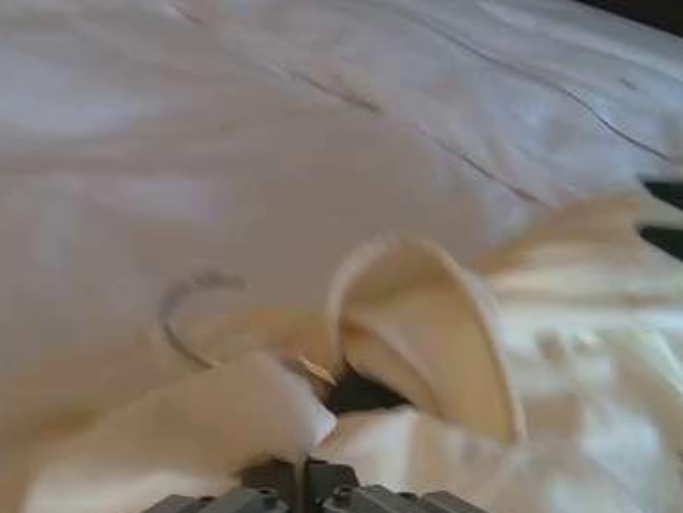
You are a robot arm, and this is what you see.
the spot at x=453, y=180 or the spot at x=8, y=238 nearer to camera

Checking the spot at x=453, y=180 against the spot at x=8, y=238, the one with less depth is the spot at x=8, y=238.

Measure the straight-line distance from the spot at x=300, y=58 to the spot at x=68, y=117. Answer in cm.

As the crow flies, the spot at x=300, y=58 to the spot at x=68, y=117 is 34.6 cm.

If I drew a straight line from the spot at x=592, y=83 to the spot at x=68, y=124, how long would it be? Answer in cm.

Measured in 3D, the distance from the spot at x=592, y=83 to the spot at x=68, y=124 is 62.1 cm.

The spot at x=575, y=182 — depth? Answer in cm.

Measured from the camera, the spot at x=575, y=182 is 72.5 cm away.

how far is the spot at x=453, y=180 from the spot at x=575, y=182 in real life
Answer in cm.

The vector from the spot at x=575, y=182 to the spot at x=453, y=180 has a length of 12.7 cm.

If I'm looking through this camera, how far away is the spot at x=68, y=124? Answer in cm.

The z-distance from the camera to the spot at x=68, y=124 is 58.1 cm.

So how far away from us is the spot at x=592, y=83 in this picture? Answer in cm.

From the viewpoint of this photo, the spot at x=592, y=83 is 92.0 cm away.

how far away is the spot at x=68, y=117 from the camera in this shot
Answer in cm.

By my estimate, the spot at x=68, y=117 is 59.3 cm from the camera.

